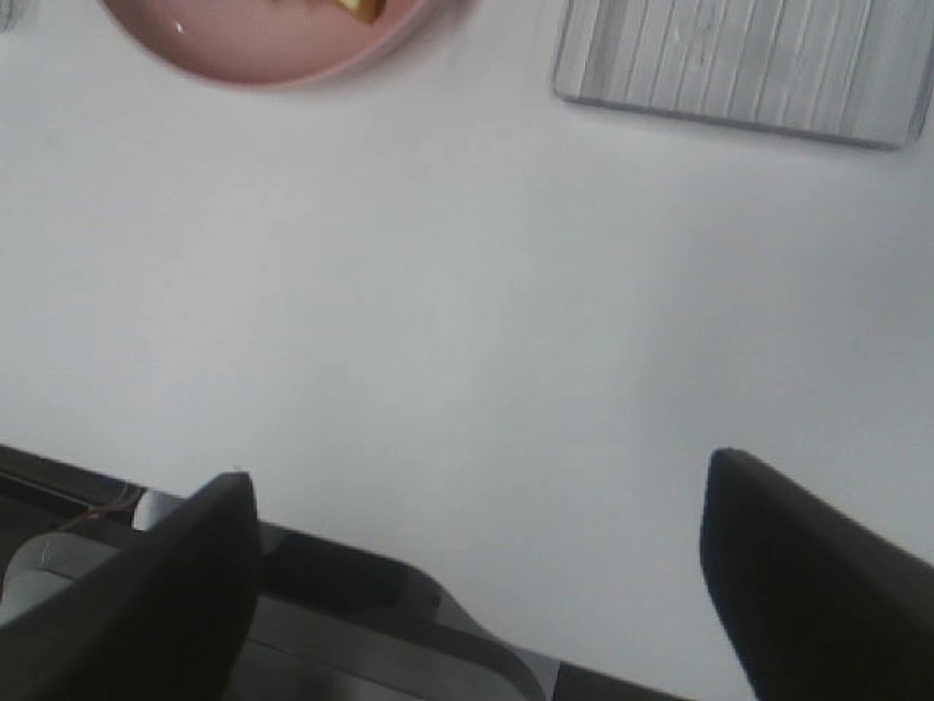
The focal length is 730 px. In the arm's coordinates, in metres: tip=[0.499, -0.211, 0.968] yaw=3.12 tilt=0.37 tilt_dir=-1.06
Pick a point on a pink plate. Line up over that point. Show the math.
Pink plate: pixel (248, 43)
Going straight down, the gripper lands at: (547, 370)
Offset right in the picture: about -0.143 m
Offset up in the picture: about 0.151 m
Picture right, in the arm's axes = (cos(yaw), sin(yaw)) = (cos(3.12), sin(3.12)) = (-1.000, 0.022)
Picture up, in the arm's axes = (-sin(yaw), cos(yaw)) = (-0.022, -1.000)
Move = offset right * picture right + offset up * picture up = -0.143 * (-1.000, 0.022) + 0.151 * (-0.022, -1.000) = (0.140, -0.154) m
New position = tip + move = (0.499, -0.211) + (0.140, -0.154) = (0.639, -0.365) m
Distance to move = sqrt(0.140^2 + (-0.154)^2) = 0.208 m
Lined up before moving (within 0.02 m)? 0.208 >= 0.02, so no
